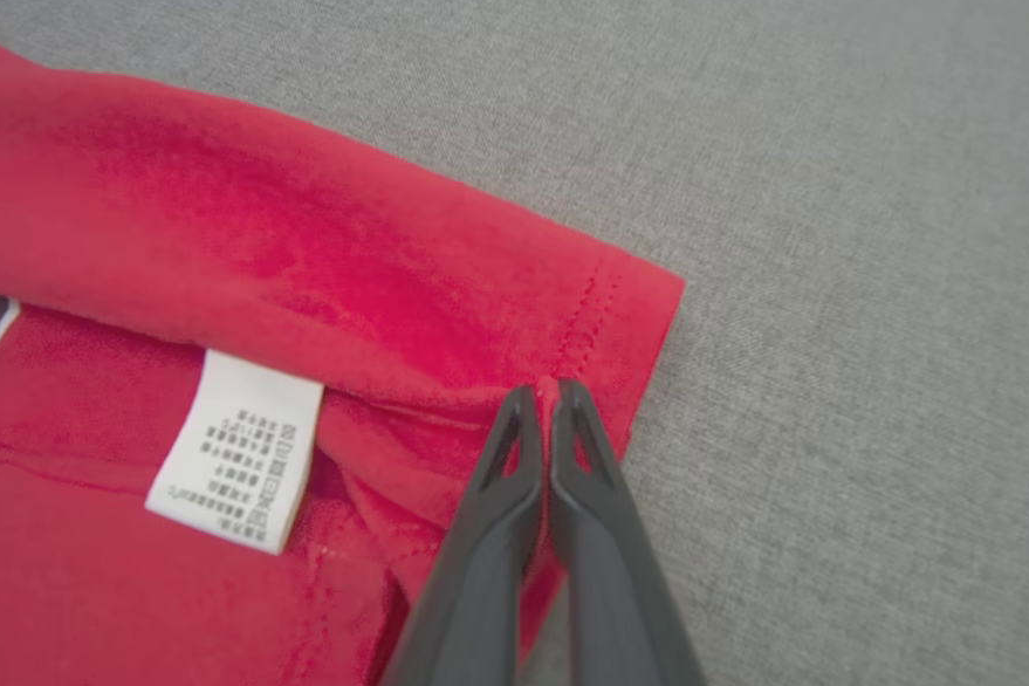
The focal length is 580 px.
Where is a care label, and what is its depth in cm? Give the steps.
Location: (234, 448)
Edges: (212, 533), (268, 368)
Apparent size = sqrt((268 - 212)**2 + (533 - 368)**2) = 174 px
Physical size ~ 3.1 cm
Distance from the camera = focal length * physical size / apparent size = 580 * 3.1 / 174 = 10.3 cm
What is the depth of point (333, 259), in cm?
12.1
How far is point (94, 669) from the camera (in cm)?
9.4
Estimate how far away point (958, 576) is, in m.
0.103
